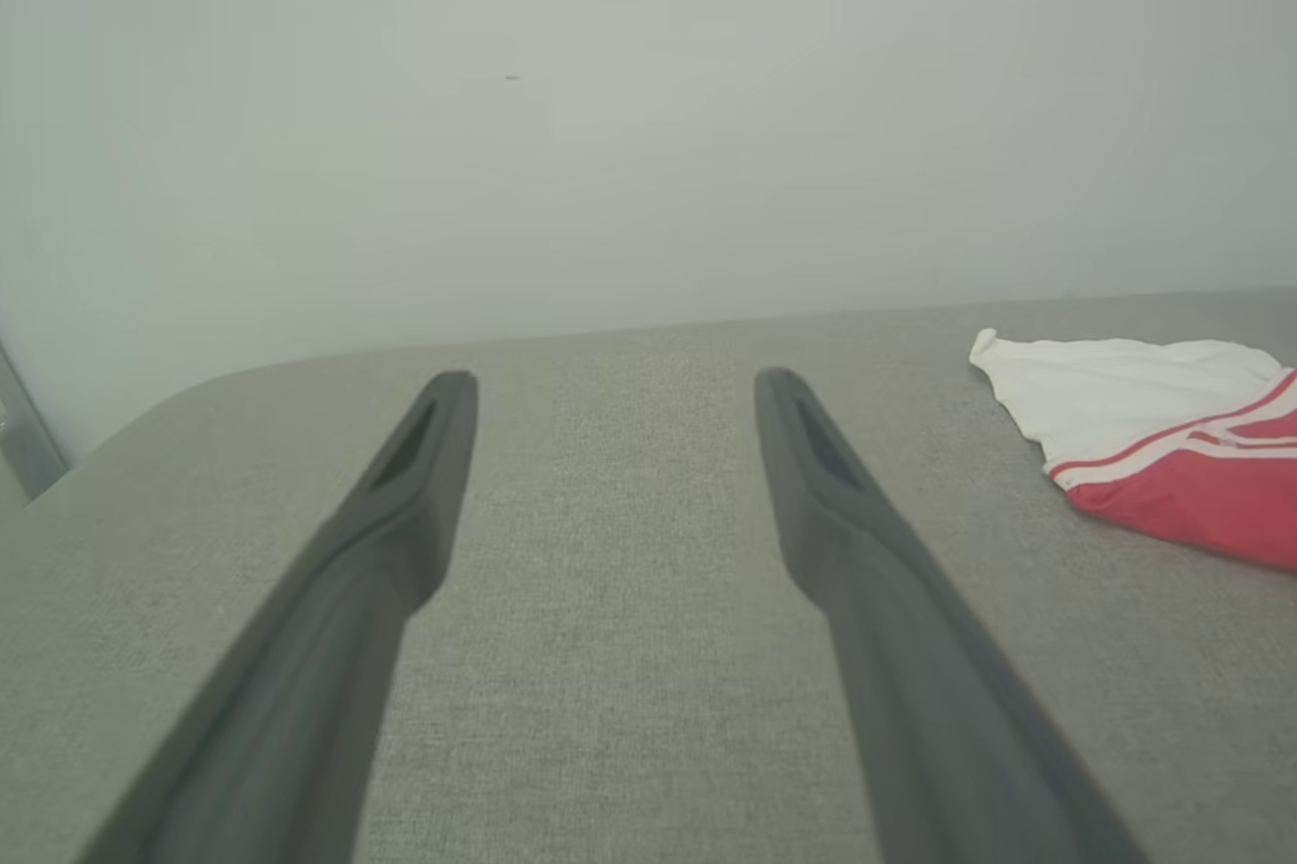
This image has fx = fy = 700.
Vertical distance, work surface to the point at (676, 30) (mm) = 170
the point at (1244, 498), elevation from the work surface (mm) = 16
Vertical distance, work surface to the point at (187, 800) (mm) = 164
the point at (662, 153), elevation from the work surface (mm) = 71
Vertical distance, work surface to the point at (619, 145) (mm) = 82
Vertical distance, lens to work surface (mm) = 213
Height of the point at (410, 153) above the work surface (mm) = 99
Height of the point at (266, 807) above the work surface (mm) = 161
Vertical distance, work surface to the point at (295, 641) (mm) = 164
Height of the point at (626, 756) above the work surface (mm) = 0
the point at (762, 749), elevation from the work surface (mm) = 0
